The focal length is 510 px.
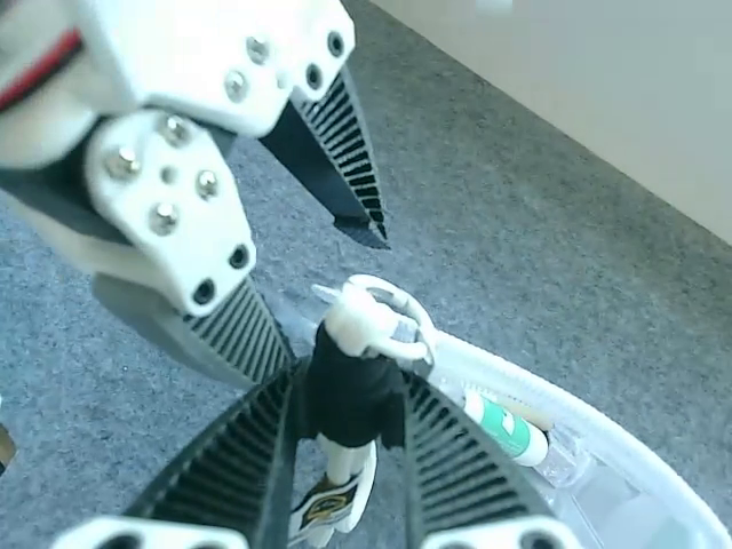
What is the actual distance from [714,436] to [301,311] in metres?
0.292

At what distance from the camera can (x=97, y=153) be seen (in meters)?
0.070

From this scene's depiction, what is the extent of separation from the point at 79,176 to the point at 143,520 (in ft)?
0.163

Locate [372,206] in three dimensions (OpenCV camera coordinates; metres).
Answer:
(-0.002, -0.018, 0.136)

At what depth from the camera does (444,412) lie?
10.6cm

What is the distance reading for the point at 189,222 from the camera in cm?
8.2

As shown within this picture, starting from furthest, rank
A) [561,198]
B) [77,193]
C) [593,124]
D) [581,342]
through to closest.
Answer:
[593,124]
[561,198]
[581,342]
[77,193]

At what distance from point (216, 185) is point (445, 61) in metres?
0.517

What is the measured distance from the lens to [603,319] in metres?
0.389

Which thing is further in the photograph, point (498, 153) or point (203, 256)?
point (498, 153)

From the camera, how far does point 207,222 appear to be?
0.085 m

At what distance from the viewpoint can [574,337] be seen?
0.373 metres

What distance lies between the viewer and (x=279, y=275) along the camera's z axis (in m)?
0.347

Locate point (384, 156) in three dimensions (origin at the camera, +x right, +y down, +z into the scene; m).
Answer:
(0.005, -0.102, 0.441)

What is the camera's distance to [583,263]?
419mm

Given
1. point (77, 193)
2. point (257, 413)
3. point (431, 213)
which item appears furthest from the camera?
point (431, 213)

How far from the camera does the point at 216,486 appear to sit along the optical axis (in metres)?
0.084

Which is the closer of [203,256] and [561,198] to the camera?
[203,256]

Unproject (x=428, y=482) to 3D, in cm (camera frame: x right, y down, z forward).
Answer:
(0.8, 3.5, 8.7)

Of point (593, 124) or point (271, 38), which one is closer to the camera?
point (271, 38)

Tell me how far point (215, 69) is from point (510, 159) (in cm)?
43.2

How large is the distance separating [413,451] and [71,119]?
2.98 inches

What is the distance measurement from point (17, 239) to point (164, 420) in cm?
15.4
